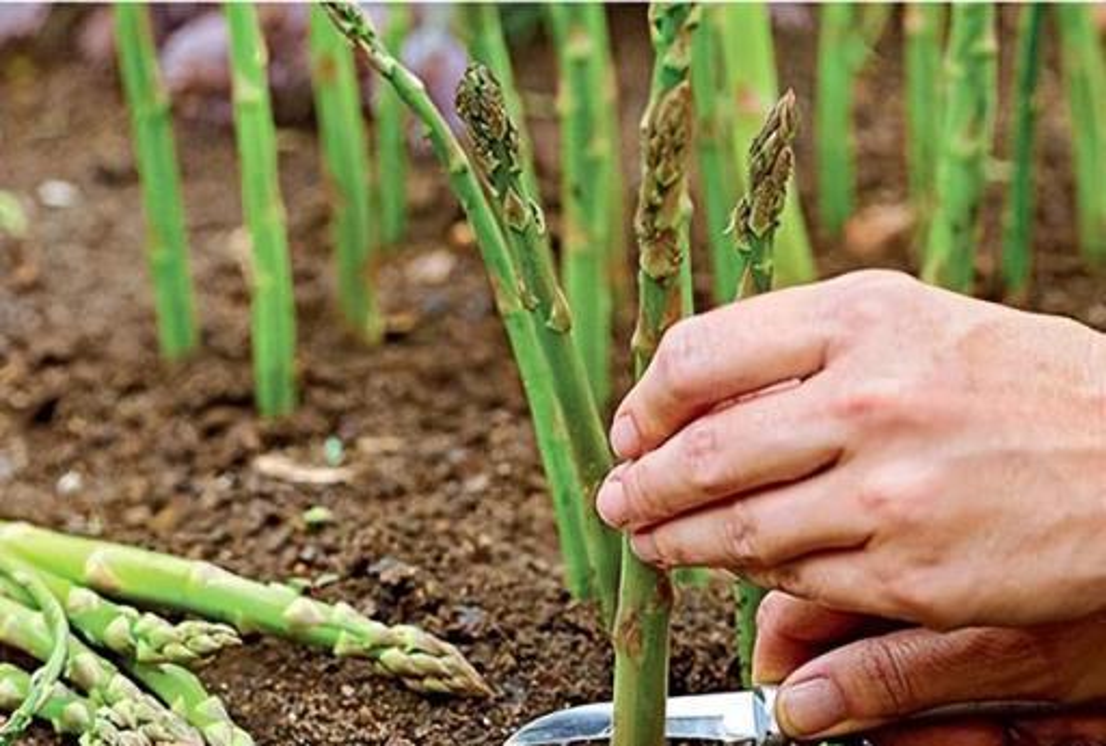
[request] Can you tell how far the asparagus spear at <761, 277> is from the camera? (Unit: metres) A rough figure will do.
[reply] Roughly 0.77 m from the viewpoint.
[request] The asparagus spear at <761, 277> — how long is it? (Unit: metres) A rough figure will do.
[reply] It's about 0.13 m long.
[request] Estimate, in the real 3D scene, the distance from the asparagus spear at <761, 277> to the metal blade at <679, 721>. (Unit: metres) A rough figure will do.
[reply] approx 0.12 m
